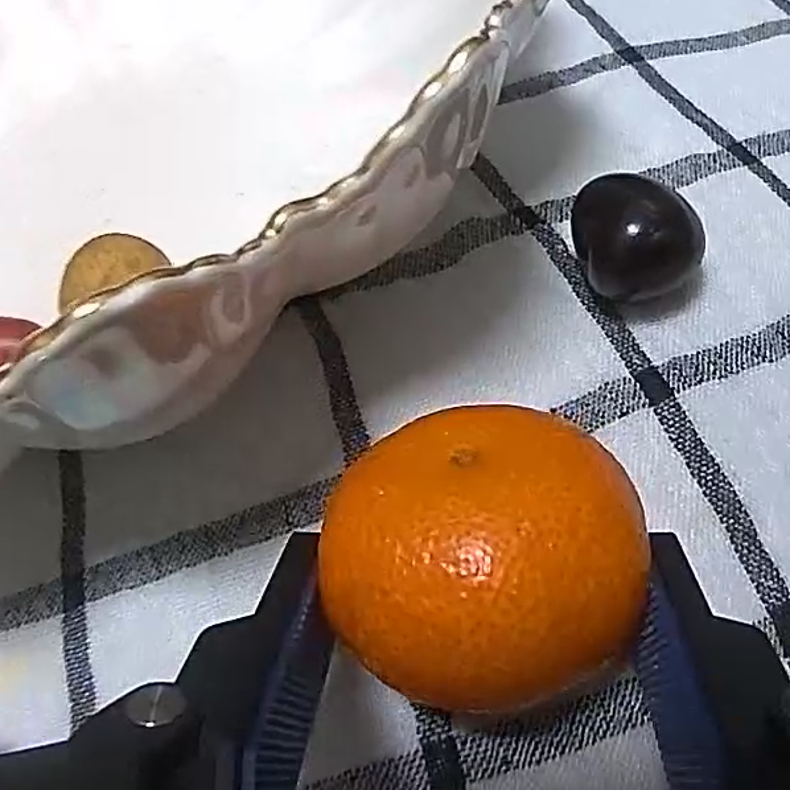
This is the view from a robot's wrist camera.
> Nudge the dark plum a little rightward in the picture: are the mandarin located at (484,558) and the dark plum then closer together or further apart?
Further apart
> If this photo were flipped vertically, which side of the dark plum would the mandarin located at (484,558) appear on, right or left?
Left
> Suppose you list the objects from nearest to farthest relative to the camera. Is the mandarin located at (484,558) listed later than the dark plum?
No
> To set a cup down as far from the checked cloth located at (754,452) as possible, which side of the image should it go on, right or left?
Left
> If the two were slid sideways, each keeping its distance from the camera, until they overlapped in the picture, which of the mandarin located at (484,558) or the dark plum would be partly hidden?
The dark plum
